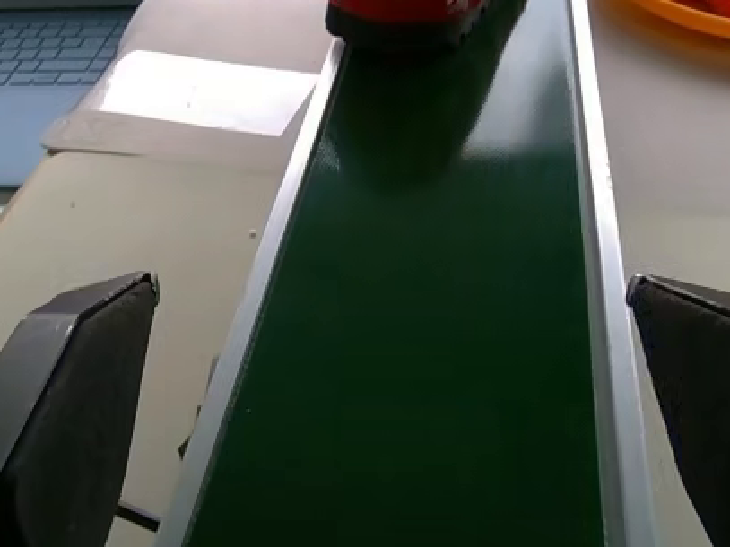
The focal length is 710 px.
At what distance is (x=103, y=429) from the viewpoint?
0.08 m

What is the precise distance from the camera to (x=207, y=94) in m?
0.34

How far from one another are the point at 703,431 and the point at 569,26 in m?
0.20

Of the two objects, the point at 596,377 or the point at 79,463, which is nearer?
the point at 79,463

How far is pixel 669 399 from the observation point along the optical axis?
0.09 metres

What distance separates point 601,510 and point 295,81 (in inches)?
10.64

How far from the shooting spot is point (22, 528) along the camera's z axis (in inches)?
2.35

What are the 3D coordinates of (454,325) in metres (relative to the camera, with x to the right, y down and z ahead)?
(0.020, 0.012, 0.158)

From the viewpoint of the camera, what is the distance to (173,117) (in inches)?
12.90

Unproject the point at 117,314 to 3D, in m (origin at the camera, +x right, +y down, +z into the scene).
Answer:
(-0.030, 0.005, 0.086)

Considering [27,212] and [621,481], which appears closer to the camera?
[621,481]

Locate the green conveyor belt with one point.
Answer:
(429,372)

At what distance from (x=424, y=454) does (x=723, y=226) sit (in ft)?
0.63

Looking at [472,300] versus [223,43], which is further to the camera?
[223,43]

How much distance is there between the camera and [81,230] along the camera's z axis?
27.3cm

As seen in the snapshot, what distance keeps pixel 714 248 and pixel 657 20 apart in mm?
193

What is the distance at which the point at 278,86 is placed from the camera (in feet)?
1.13

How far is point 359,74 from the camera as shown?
0.829 feet
